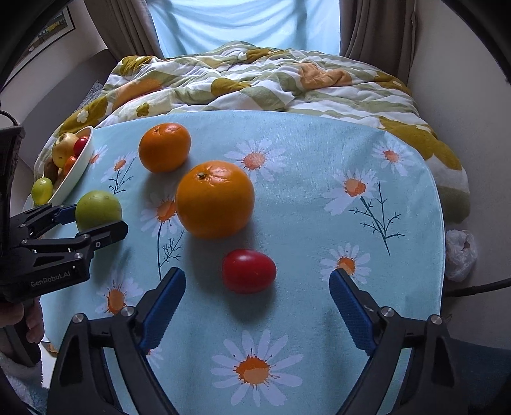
A scan reads the image's pixels row by row starting from the top. Which does it reach first, the small red tomato at pixel (249, 271) or the big orange at pixel (215, 193)?
the big orange
If the photo were read like a map with north at the top, which of the small red tomato at pixel (249, 271) or the big orange at pixel (215, 193) would be further north?
the big orange
